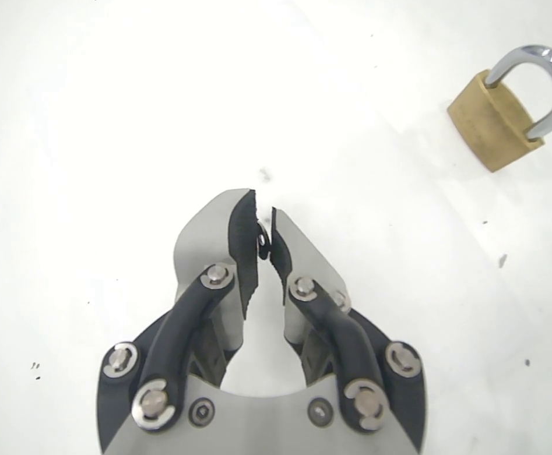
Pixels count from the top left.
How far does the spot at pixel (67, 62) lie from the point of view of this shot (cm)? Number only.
20.1
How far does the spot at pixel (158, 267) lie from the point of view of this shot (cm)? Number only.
16.7
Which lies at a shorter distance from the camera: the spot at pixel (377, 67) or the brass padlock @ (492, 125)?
brass padlock @ (492, 125)
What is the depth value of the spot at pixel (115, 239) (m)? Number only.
0.173
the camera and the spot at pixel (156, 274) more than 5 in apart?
Yes.
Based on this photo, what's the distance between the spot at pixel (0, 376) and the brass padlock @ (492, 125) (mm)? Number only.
326
